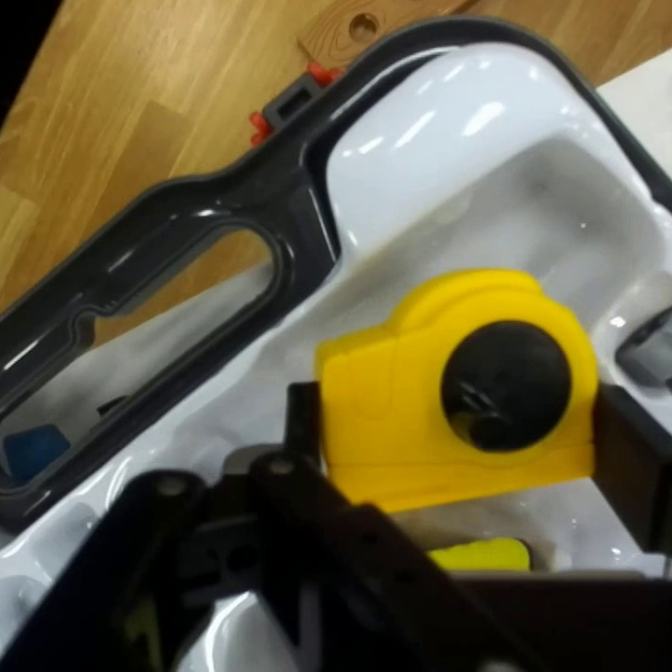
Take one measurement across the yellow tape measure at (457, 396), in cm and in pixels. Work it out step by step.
True size ≈ 5.2 cm
Edge pixels: (437, 278), (474, 497)
Apparent size = √((474 − 437)² + (497 − 278)²) = 222 px
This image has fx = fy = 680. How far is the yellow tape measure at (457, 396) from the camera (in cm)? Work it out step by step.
Depth = focal length × true size / apparent size = 680 × 5.2 / 222 = 15.9 cm
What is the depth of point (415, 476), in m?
0.16
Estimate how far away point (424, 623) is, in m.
0.08
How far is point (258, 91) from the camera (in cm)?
32.6
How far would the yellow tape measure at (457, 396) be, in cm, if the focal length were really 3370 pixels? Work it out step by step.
Depth = focal length × true size / apparent size = 3370 × 5.2 / 222 = 78.9 cm
